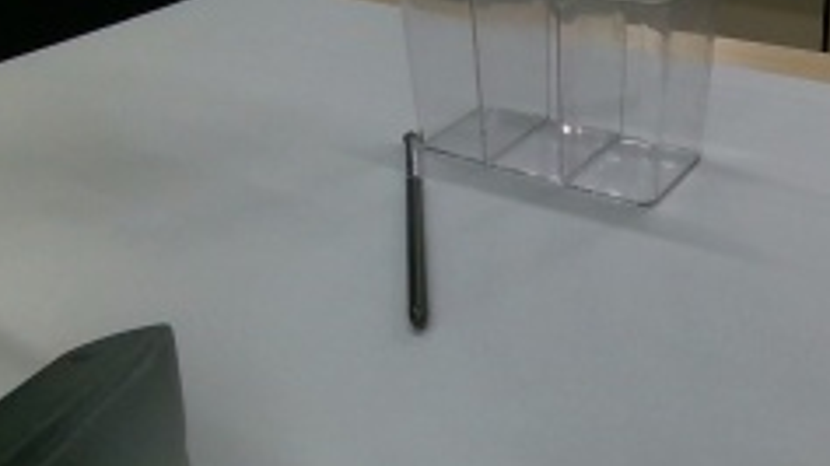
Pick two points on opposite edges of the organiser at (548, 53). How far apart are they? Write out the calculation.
Actual span ≈ 13.1 cm
Endpoints: (409, 47), (710, 61)
Apparent span = √((710 − 409)² + (61 − 47)²) = 301 px
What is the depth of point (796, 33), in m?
1.427
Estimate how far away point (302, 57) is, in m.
0.498
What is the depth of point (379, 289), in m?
0.286
